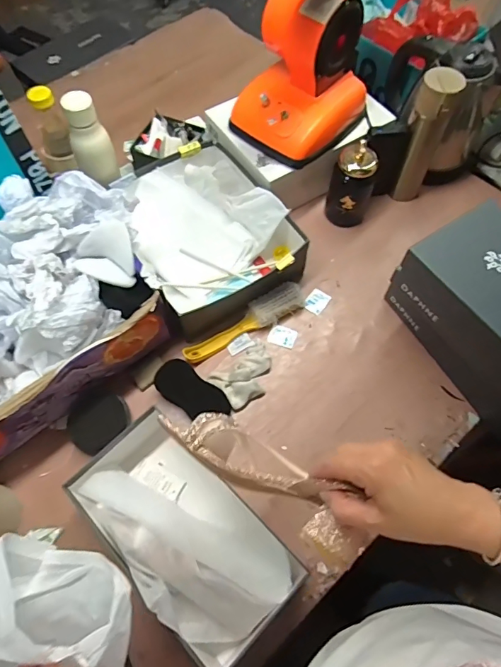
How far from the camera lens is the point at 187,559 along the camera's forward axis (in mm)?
531

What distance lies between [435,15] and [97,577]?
3.507 ft

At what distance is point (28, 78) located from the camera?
1.127 m

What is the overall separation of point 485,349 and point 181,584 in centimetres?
48.6

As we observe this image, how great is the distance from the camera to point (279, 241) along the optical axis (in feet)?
2.676

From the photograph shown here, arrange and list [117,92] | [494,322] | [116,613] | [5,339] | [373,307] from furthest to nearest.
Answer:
1. [117,92]
2. [373,307]
3. [5,339]
4. [494,322]
5. [116,613]

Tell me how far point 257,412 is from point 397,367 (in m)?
0.243

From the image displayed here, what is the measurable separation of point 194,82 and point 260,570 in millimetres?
1070

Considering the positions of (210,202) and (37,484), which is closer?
(37,484)

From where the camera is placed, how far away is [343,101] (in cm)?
75.9

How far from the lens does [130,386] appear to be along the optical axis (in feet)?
2.343

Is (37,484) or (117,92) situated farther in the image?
(117,92)

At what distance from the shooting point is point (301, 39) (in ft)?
2.233

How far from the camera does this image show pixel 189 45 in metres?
1.169

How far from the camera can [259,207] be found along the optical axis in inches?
30.18

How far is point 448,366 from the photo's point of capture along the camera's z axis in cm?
69.8

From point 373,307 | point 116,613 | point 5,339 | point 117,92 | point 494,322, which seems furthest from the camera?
point 117,92

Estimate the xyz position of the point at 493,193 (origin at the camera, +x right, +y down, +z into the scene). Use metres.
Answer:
(0.482, -0.279, 0.871)

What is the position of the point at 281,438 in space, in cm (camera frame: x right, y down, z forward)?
(4.9, 16.3, 68.1)

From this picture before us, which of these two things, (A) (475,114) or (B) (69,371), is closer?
(B) (69,371)

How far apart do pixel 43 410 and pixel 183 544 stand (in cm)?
27.5

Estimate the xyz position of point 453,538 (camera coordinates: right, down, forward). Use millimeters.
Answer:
(158, 159, 341)

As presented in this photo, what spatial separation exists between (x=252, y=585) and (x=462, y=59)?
33.84 inches
